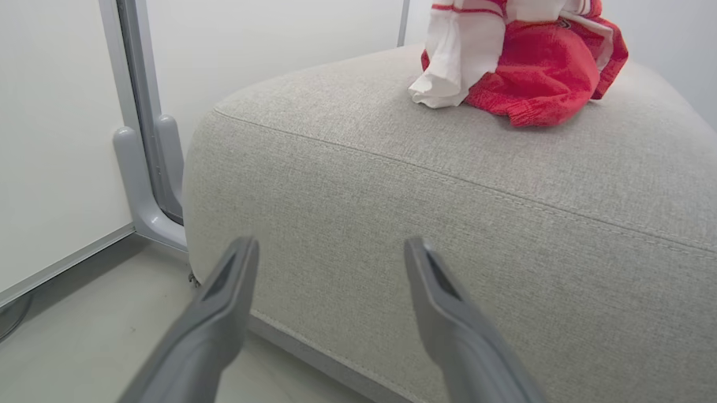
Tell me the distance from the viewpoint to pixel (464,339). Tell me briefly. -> Its depth is about 6.6 cm.
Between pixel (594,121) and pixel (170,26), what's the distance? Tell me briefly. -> They're about 60.5 cm apart.
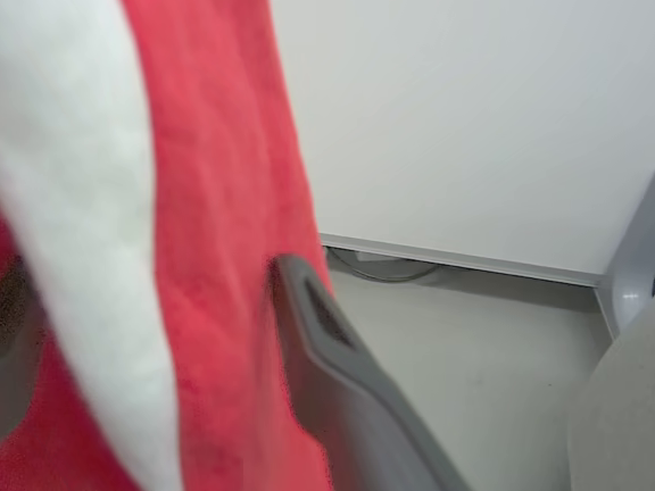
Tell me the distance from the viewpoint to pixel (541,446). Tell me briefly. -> Its depth is about 65.2 cm.
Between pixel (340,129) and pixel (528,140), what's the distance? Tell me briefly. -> They're about 19.0 cm apart.
